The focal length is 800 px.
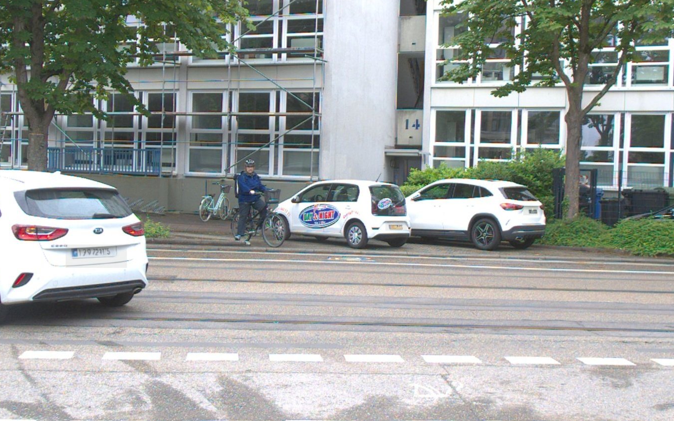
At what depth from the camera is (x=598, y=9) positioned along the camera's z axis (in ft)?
67.5

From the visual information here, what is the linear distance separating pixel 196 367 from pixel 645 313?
5.96 metres

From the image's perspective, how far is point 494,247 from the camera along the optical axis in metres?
18.8

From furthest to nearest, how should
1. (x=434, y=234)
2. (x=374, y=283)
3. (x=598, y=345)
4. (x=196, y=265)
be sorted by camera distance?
(x=434, y=234), (x=196, y=265), (x=374, y=283), (x=598, y=345)

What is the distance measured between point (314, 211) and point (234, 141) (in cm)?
980

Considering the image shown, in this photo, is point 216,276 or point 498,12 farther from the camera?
point 498,12

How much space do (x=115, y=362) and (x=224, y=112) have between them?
21775mm

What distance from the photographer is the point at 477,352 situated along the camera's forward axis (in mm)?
7476

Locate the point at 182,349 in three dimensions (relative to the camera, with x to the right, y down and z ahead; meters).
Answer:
(-1.41, 1.21, 7.29)

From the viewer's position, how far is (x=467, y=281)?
12560 millimetres

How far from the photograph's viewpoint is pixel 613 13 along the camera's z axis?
22.3 m

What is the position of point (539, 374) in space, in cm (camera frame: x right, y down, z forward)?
(169, 130, 682)

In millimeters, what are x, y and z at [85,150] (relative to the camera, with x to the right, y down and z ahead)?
(-8919, -2011, 28050)

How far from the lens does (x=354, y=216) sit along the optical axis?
59.3 feet

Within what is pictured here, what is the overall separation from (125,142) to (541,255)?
70.2 ft

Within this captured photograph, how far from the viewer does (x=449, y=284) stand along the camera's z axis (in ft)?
39.3

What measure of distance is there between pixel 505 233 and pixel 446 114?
17.5 meters

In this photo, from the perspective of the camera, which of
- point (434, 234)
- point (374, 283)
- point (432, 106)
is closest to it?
point (374, 283)

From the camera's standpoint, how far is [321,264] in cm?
1403

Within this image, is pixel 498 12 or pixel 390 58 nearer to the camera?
pixel 498 12

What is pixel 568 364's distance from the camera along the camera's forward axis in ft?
23.6

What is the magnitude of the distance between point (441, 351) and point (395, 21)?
2732cm

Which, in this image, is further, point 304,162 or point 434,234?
point 304,162
